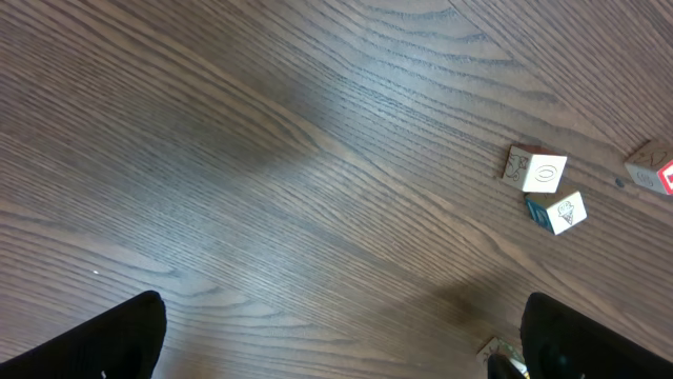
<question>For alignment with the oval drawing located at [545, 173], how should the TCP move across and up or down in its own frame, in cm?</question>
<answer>Go 16.1 cm to the right and 3.2 cm down.</answer>
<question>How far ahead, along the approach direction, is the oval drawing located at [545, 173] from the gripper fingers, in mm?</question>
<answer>Close to 172 mm.</answer>
